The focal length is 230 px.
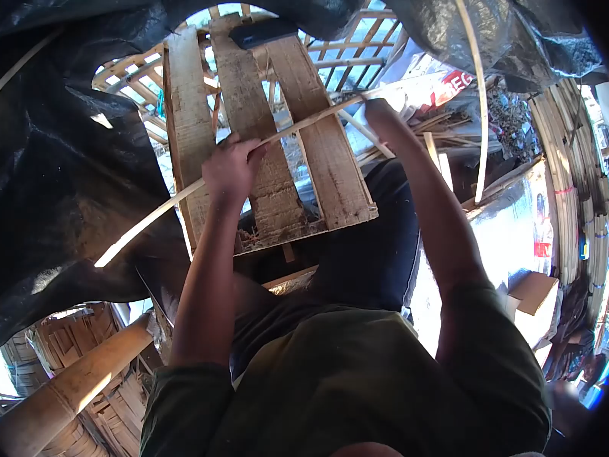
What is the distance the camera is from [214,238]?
1.041ft

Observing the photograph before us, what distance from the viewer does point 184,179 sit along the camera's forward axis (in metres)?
0.37

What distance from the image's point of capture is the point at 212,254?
0.31 metres

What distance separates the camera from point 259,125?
40.4 centimetres

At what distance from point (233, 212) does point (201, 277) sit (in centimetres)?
10.8

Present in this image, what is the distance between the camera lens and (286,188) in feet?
1.32

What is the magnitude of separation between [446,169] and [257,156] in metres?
0.54

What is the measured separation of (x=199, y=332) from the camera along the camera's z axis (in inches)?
10.15

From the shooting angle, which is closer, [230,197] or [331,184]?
[230,197]

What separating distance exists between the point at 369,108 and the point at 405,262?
0.32 meters

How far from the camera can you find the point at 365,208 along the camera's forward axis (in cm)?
41.5

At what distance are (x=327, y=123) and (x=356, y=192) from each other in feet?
0.48

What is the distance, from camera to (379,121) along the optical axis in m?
0.37

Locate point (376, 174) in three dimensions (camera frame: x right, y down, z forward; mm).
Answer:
(193, -143, 591)

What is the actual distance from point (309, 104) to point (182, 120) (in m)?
0.26

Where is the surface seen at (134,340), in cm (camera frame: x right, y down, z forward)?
(-41.9, 29.1, 42.5)

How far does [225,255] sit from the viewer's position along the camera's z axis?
321mm

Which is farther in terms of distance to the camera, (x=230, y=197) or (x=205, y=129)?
(x=205, y=129)

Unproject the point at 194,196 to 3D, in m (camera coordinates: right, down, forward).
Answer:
(-0.191, -0.056, 0.375)

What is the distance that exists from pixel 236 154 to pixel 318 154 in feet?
0.51
